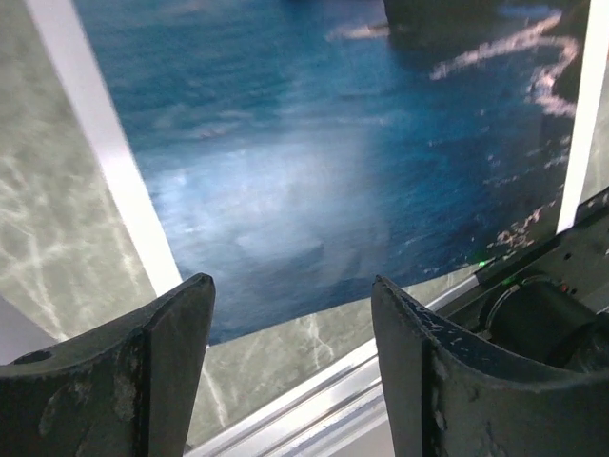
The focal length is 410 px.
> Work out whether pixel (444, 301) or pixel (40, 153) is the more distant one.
pixel (444, 301)
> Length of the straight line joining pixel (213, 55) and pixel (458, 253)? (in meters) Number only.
0.208
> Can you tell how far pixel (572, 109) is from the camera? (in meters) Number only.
0.265
